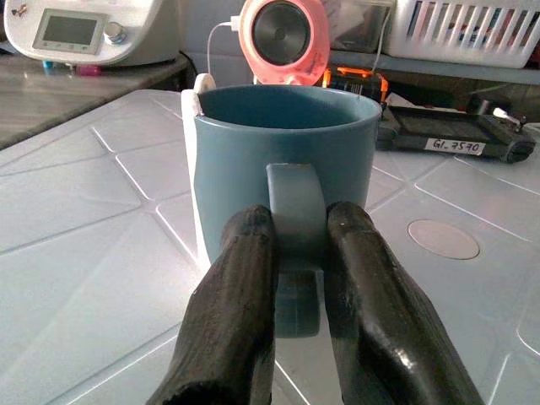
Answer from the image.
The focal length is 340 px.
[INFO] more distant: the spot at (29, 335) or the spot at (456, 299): the spot at (456, 299)
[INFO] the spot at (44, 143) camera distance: 32.0 centimetres
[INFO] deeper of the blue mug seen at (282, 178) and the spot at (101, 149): the spot at (101, 149)
